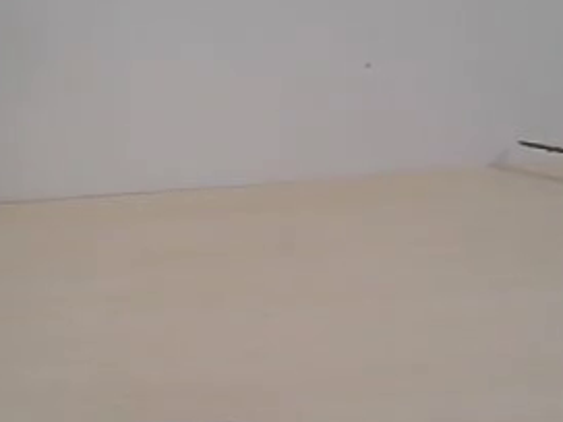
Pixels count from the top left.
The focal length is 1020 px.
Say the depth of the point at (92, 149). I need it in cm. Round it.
The point at (92, 149) sits about 66 cm away.

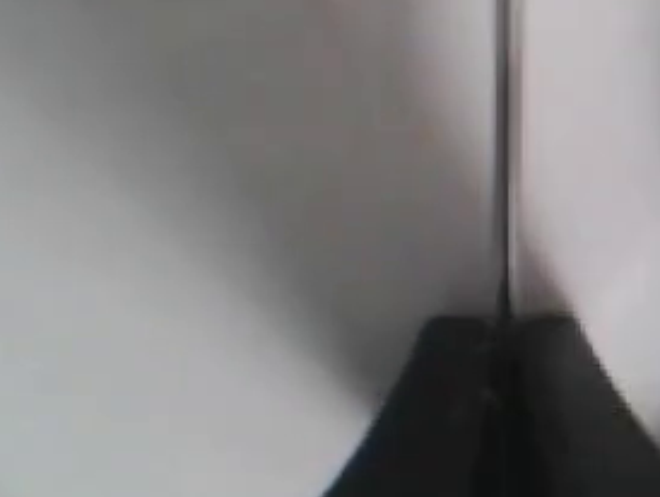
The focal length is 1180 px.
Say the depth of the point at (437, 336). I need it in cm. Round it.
The point at (437, 336) sits about 11 cm away.

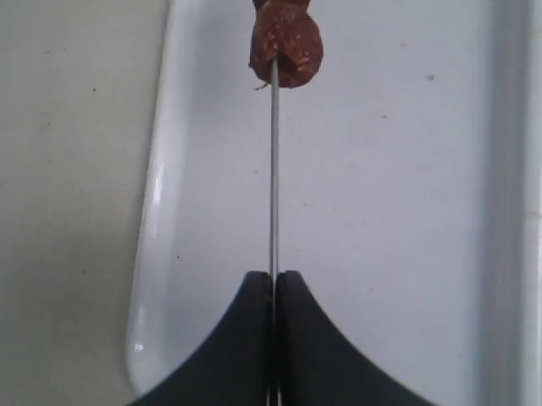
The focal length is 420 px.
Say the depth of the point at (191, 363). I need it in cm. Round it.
The point at (191, 363) sits about 7 cm away.

